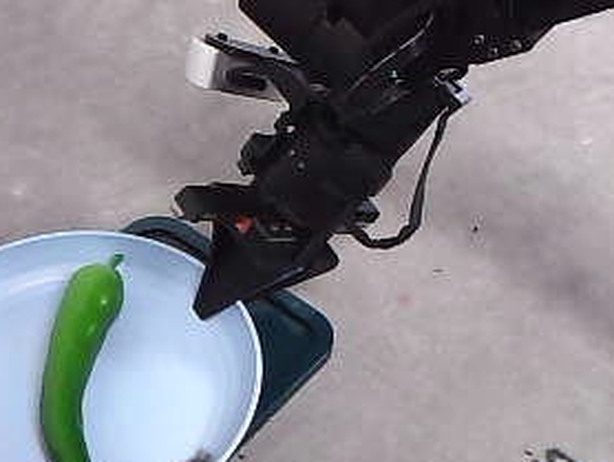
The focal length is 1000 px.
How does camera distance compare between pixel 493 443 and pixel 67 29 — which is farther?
pixel 67 29

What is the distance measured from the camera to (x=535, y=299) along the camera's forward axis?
661 mm

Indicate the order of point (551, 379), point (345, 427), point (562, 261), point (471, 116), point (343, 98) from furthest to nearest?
point (471, 116), point (562, 261), point (551, 379), point (345, 427), point (343, 98)

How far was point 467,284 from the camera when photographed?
0.666m

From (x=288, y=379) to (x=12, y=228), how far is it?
0.699 ft

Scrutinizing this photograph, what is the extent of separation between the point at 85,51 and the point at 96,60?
0.015 meters

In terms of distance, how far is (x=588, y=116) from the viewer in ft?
2.658

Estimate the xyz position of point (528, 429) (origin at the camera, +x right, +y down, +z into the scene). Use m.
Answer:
(0.132, 0.119, 0.585)

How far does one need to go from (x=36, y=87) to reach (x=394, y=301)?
1.063ft

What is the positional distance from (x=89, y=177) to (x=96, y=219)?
0.042 m

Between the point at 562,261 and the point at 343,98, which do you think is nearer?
the point at 343,98

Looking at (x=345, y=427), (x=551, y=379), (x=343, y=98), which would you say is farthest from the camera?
(x=551, y=379)

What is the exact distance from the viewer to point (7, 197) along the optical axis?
0.687m

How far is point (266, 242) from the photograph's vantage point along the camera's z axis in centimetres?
53.9

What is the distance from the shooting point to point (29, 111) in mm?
752

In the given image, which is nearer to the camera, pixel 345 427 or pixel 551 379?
pixel 345 427

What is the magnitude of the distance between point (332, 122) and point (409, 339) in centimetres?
18.9

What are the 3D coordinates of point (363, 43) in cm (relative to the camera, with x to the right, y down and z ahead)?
(2.6, -8.7, 46.8)

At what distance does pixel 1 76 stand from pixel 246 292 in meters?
0.322

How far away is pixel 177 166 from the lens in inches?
28.46

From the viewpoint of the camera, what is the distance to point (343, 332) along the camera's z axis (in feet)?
2.056

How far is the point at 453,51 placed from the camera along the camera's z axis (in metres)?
0.467

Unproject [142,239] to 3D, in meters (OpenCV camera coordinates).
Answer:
(-0.102, 0.006, 0.635)
